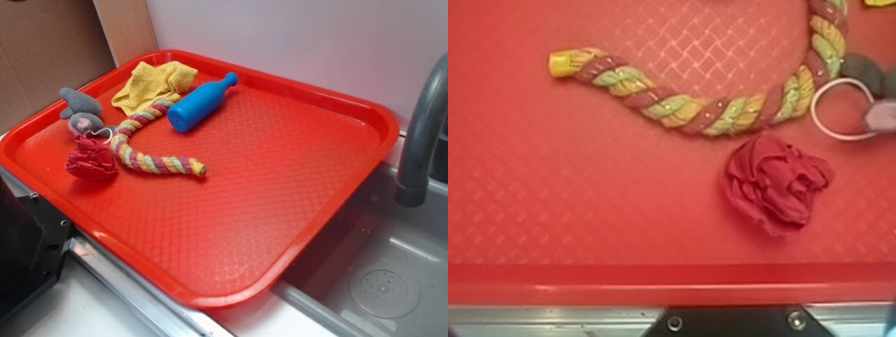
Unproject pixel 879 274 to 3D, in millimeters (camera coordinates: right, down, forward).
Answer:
(103, 52, 268)

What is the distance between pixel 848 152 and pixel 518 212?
17.0 cm

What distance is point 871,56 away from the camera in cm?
28.0

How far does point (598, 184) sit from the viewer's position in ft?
0.918

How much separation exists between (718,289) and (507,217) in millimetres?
112

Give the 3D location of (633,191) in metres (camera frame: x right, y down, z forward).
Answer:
(-0.019, 0.011, 0.279)

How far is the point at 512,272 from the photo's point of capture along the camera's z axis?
275mm

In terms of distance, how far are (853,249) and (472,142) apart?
7.96 inches

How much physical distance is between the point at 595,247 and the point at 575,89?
81mm

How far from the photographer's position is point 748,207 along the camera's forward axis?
9.75 inches

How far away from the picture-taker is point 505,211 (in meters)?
0.280

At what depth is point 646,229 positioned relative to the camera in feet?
0.913

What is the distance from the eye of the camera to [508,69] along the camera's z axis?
0.284 m

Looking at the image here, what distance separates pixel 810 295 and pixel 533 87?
173 millimetres

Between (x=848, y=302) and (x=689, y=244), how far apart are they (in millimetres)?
86

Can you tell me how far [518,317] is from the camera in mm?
281

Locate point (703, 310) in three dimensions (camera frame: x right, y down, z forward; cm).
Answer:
(1.5, 6.8, 26.2)

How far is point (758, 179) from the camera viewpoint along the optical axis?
0.797ft
